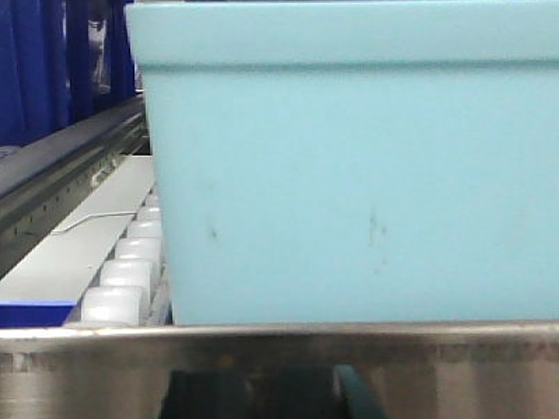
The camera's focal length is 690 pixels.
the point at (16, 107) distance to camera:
25.7 inches
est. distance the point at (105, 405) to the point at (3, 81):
19.7 inches
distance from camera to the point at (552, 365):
8.8 inches
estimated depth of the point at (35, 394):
8.1 inches
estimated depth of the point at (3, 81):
24.9 inches
